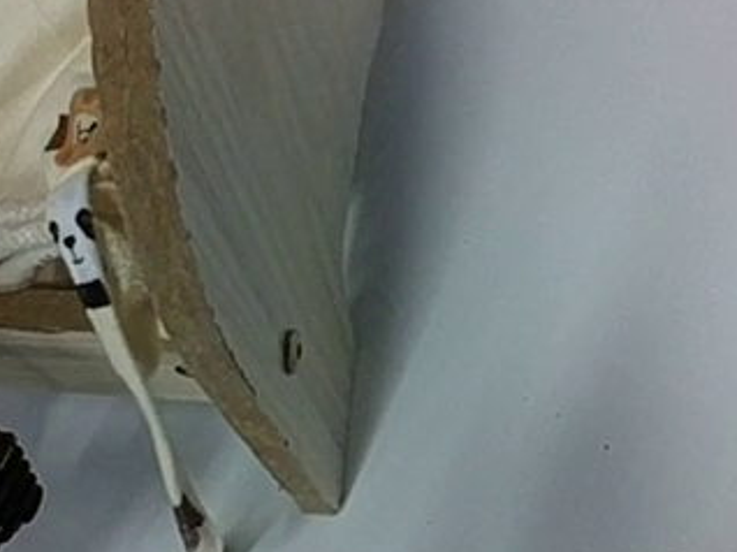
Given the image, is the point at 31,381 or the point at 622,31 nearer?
the point at 31,381

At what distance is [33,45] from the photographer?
21.4 cm

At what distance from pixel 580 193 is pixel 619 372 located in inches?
3.52

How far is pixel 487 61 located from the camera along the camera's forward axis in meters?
0.403

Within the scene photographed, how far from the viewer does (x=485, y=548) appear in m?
0.277

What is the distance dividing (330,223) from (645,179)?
17.3 cm

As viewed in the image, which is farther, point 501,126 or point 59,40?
point 501,126

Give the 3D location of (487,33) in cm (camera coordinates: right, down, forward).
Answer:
(6.4, -13.1, 41.4)

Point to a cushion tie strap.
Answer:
(161, 437)

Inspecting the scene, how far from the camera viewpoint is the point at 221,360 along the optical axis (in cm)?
17.0

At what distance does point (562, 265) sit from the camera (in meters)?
0.335

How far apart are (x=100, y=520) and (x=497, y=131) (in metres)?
0.252

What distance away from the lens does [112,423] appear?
1.052 ft

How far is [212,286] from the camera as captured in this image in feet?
0.522

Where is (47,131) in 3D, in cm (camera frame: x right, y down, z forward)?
(-8.6, -4.0, 20.1)

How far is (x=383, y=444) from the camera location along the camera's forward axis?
0.303 meters

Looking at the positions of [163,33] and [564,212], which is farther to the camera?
[564,212]

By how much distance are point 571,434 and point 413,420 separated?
2.43 inches
